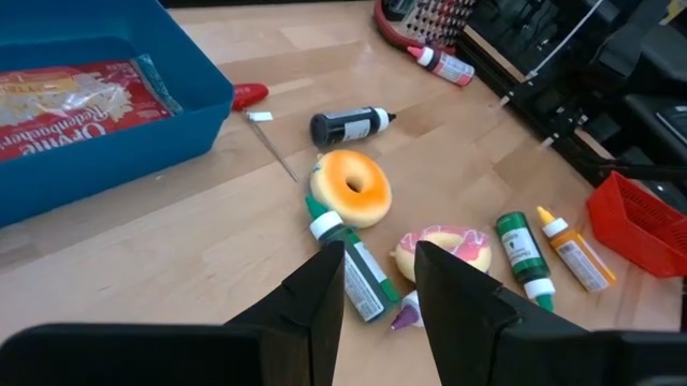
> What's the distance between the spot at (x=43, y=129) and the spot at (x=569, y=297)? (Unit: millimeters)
538 mm
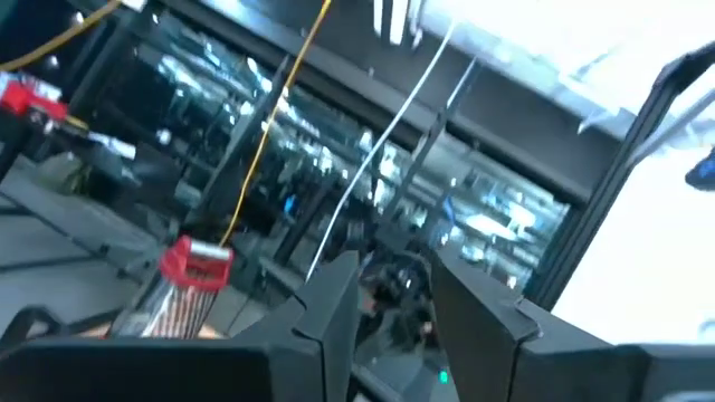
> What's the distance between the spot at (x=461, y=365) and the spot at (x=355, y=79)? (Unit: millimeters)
3412 mm
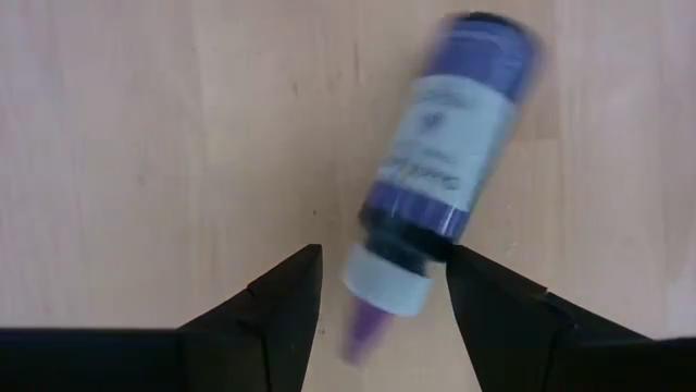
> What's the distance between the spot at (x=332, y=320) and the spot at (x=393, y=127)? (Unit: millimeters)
79 mm
